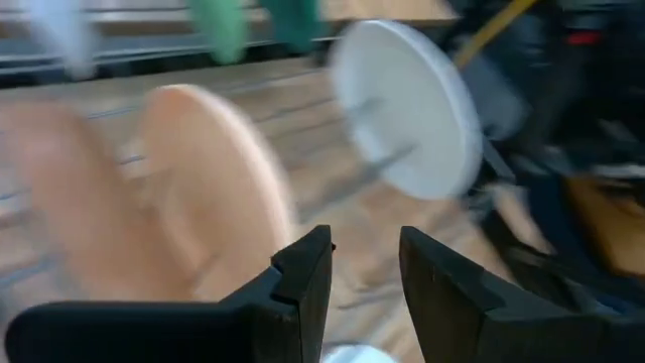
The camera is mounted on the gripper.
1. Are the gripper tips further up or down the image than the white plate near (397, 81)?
The gripper tips are further down in the image.
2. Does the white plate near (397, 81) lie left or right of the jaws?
Right, judging by the image.
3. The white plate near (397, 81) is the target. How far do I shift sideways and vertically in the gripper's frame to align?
You'd move 7.3 centimetres to the right and 3.9 centimetres up.
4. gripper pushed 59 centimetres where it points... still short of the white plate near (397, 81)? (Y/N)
N
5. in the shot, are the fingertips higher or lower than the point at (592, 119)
The fingertips are lower in the shot.
